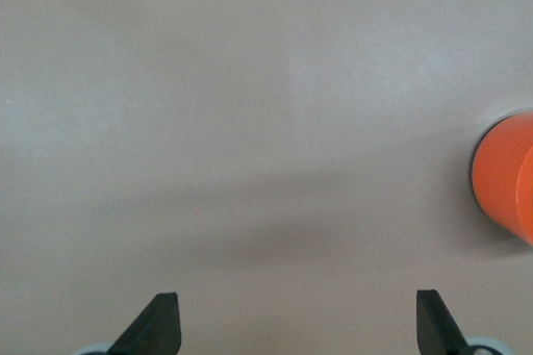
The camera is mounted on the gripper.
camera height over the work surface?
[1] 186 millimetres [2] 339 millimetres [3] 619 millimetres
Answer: 3
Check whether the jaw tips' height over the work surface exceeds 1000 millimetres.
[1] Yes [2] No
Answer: 2
